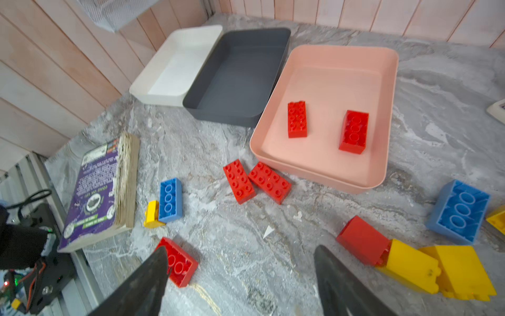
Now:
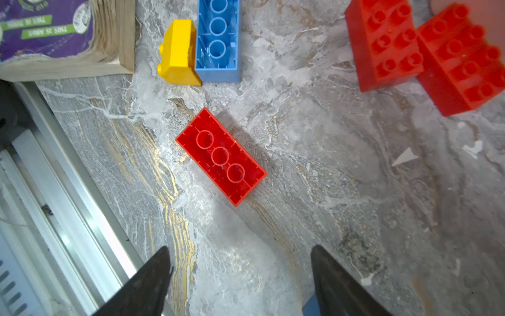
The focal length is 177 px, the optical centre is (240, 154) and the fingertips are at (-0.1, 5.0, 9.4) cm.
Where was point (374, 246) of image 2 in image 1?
[266, 293]
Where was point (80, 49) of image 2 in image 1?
[108, 226]
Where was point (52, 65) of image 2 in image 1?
[94, 237]
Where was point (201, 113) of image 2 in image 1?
[161, 240]
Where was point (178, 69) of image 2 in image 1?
[151, 222]
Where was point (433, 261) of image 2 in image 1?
[301, 291]
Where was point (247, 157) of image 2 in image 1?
[183, 256]
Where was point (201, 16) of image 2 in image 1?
[161, 195]
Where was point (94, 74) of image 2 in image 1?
[113, 234]
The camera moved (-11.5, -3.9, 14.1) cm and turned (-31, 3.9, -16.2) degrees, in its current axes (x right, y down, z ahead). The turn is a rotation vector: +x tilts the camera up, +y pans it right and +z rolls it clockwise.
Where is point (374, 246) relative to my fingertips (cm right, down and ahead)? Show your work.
Same point in image 1: (266, 293)
Lens distortion: small
Without the rotation = (266, 293) rotated by (31, -3.9, 16.2) degrees = (230, 177)
Disparity in x = 230 - 374 = -144 px
Pixels from centre = 230 - 240 = -10 px
Depth = (focal length × move right - pixels from centre × move ahead) / disparity = (177 × (-11.5) - (-10) × 14.1) / (-144) = (-2035.5 - (-141)) / (-144) = -1894.5 / (-144) = 13.2 cm
Right of the camera ≈ 10.1 cm
Down from the camera ≈ 6.5 cm
Offset = (right, down, depth) - fingertips = (10.1, 6.5, 13.2) - (-0.1, 5.0, 9.4) = (10.2, 1.5, 3.8) cm
Between the fingers? no
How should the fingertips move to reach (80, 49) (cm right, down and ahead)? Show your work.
Same point in image 1: (108, 226)
Lens distortion: small, but non-square pixels can throw off triangulation
Depth by eye ≈ 13.0 cm
Right of the camera ≈ -11.8 cm
Down from the camera ≈ -7.3 cm
Offset = (right, down, depth) - fingertips = (-11.8, -7.3, 13.0) - (-0.1, 5.0, 9.4) = (-11.7, -12.3, 3.6) cm
Between the fingers? no
